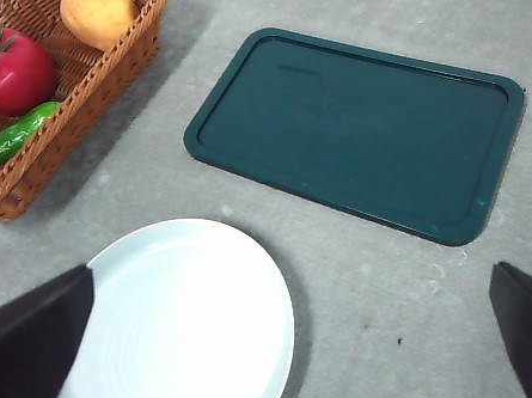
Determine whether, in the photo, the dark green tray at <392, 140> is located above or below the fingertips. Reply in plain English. In the photo, the dark green tray at <392, 140> is above the fingertips.
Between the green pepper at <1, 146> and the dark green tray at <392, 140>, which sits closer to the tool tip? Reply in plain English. It's the dark green tray that's closer.
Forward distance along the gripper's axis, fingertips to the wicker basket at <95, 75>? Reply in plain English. 360 mm more.
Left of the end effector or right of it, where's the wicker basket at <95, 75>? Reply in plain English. Left!
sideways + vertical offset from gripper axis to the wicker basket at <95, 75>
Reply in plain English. Go 172 mm left and 37 mm down.
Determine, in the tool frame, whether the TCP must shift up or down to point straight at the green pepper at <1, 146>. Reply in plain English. It's down in the gripper's frame.
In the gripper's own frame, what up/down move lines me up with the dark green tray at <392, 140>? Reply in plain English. Move 82 mm down.
